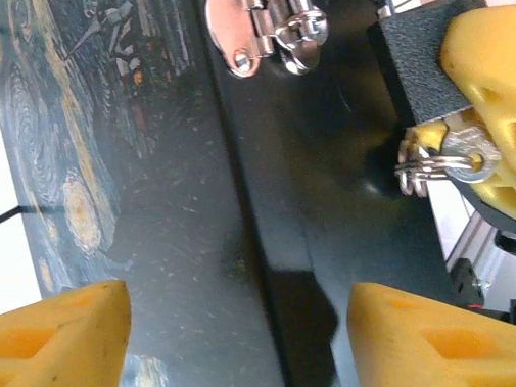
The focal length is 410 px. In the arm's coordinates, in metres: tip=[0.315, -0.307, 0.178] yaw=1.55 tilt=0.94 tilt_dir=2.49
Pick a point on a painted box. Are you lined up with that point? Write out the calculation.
Painted box: pixel (112, 162)
Going straight down, the gripper lands at: (239, 301)
Error right in the picture ≈ -0.017 m
Error up in the picture ≈ 0.037 m
Picture right, in the arm's axes = (cos(yaw), sin(yaw)) = (cos(1.55), sin(1.55)) = (0.021, 1.000)
Picture up, in the arm's axes = (-sin(yaw), cos(yaw)) = (-1.000, 0.021)
Move = error right × picture right + error up × picture up = -0.017 × (0.021, 1.000) + 0.037 × (-1.000, 0.021) = (-0.037, -0.016) m
Goal = tip + move = (0.315, -0.307) + (-0.037, -0.016) = (0.278, -0.323) m
Distance to move = √((-0.037)² + (-0.016)²) = 0.040 m
Lined up (within 0.02 m)? 0.040 ≥ 0.02, so no
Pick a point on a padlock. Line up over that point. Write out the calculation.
Padlock: pixel (411, 60)
Going straight down, the gripper lands at: (239, 301)
Error right in the picture ≈ 0.031 m
Error up in the picture ≈ 0.059 m
Picture right, in the arm's axes = (cos(yaw), sin(yaw)) = (cos(1.55), sin(1.55)) = (0.021, 1.000)
Picture up, in the arm's axes = (-sin(yaw), cos(yaw)) = (-1.000, 0.021)
Move = error right × picture right + error up × picture up = 0.031 × (0.021, 1.000) + 0.059 × (-1.000, 0.021) = (-0.058, 0.032) m
Goal = tip + move = (0.315, -0.307) + (-0.058, 0.032) = (0.257, -0.275) m
Distance to move = √((-0.058)² + 0.032²) = 0.066 m
Lined up already (within 0.02 m)? 0.066 ≥ 0.02, so no
